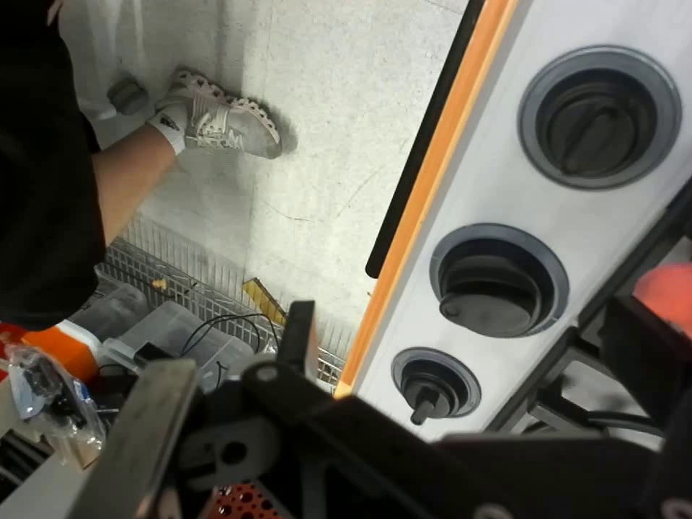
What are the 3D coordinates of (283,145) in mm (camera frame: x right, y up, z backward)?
(-115, 213, -991)

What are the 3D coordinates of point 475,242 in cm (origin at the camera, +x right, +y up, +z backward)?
(5.3, 0.7, -21.3)

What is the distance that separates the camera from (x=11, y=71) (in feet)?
2.070

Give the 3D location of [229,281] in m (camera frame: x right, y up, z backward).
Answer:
(-0.282, -0.053, -1.305)

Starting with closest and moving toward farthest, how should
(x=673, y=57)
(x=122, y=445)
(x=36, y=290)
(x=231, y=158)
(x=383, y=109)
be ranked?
1. (x=122, y=445)
2. (x=673, y=57)
3. (x=36, y=290)
4. (x=383, y=109)
5. (x=231, y=158)

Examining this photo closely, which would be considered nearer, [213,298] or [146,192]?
[146,192]

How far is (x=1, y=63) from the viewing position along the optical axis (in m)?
0.620

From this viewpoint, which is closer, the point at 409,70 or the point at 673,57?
the point at 673,57

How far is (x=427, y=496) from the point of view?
0.239ft

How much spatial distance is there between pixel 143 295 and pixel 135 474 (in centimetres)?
123.9

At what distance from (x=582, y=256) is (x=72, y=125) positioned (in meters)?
0.694

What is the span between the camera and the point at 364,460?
0.268 ft

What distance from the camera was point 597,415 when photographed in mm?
227

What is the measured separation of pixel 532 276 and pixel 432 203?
0.050 meters

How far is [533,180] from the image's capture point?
0.621 feet

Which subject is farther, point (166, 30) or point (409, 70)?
point (166, 30)

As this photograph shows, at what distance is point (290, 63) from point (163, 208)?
54.3 cm

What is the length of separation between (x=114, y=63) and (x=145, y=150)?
32.7 cm

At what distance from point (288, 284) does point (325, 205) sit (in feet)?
0.860

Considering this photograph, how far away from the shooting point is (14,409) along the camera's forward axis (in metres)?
1.151

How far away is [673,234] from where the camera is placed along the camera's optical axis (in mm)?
172

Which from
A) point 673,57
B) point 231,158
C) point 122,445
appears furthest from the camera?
point 231,158

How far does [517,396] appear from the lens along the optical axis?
9.93 inches
